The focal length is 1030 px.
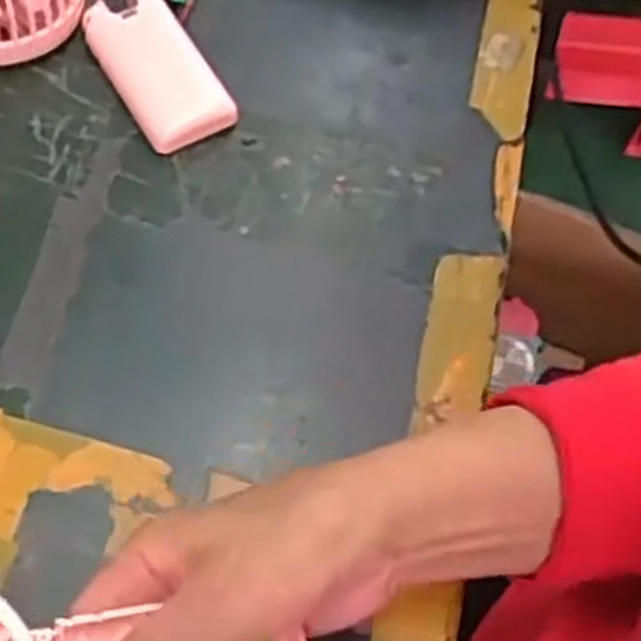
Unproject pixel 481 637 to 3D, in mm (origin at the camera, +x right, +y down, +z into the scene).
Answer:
(71, 141, 465)

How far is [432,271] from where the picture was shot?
0.480m

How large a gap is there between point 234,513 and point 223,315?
0.142 m

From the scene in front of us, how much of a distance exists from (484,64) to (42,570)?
338 millimetres

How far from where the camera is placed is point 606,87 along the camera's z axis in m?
1.363

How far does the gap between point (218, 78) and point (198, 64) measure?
0.012m

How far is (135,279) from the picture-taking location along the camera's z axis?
456mm

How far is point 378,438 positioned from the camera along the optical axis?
1.422 ft

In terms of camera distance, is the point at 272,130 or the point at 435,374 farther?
the point at 272,130

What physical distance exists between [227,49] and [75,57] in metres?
0.076

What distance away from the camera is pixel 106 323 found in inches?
17.41

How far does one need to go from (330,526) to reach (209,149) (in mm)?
231

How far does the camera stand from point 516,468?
35.2 cm

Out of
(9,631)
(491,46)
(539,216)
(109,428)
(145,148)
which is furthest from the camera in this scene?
(539,216)

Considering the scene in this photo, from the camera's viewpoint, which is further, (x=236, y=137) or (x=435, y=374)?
(x=236, y=137)

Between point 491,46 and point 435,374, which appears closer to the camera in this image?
point 435,374

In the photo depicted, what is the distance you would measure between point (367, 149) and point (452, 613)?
0.225 meters

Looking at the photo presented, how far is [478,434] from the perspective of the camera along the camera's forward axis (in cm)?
35.5

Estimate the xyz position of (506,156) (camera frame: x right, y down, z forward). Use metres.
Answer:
(0.089, -0.079, 0.519)

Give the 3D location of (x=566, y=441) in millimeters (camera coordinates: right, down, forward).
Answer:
(86, 43, 376)

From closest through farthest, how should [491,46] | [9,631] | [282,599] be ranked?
[9,631] < [282,599] < [491,46]

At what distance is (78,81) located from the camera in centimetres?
50.6

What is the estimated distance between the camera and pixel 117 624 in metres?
0.327
